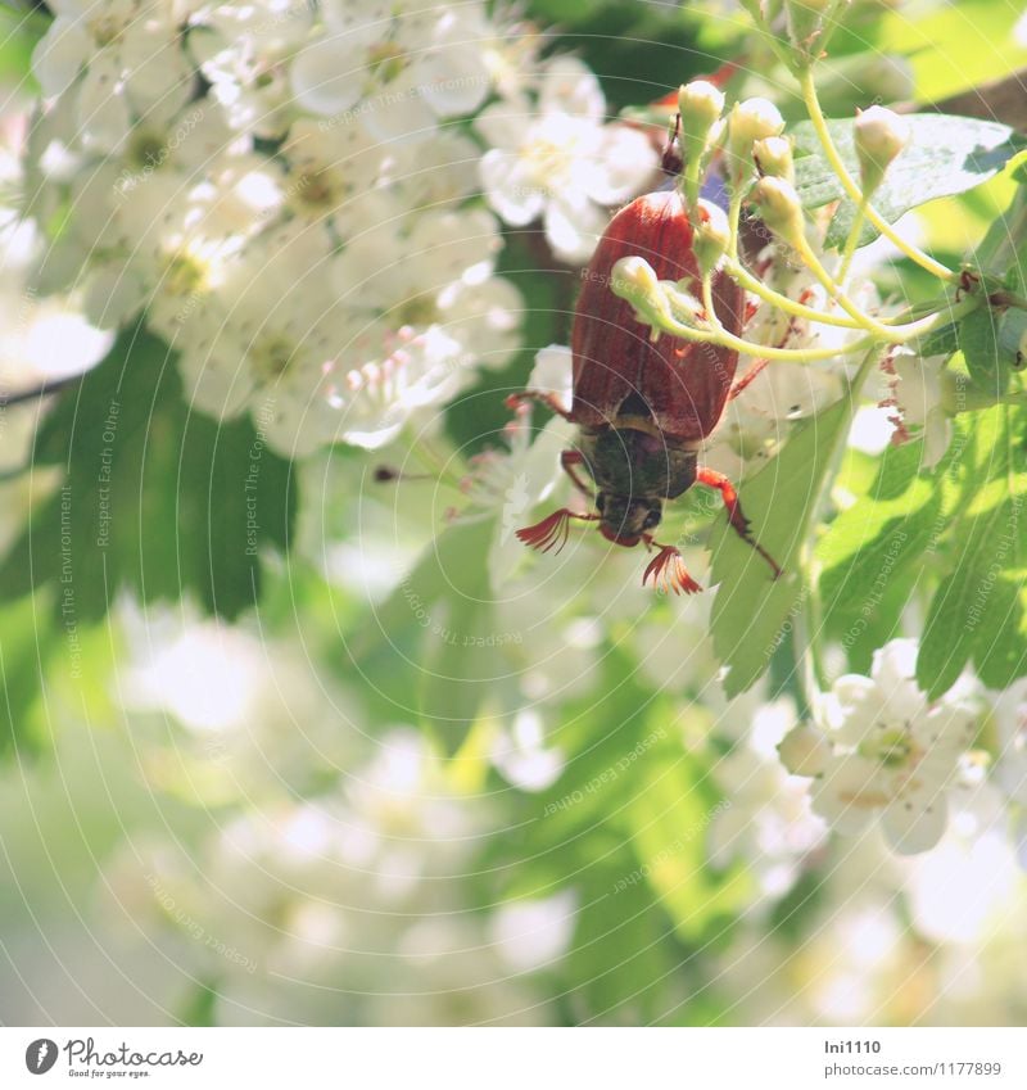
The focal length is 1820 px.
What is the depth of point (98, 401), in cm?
13.8
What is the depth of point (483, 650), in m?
0.154
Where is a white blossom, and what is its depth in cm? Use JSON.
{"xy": [892, 752], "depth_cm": 13.3}
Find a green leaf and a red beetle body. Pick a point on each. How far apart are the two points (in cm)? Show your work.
Green leaf: pixel (781, 537), depth ≈ 11.5 cm
Red beetle body: pixel (642, 393), depth ≈ 10.9 cm
Difference in the image plane ≈ 1.3 cm
Depth difference = 11.5 − 10.9 = 0.6 cm
Straight-line distance = √(difference in the image plane² + depth difference²) = √(1.3² + 0.6²) = 1.4 cm
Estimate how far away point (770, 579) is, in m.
0.117
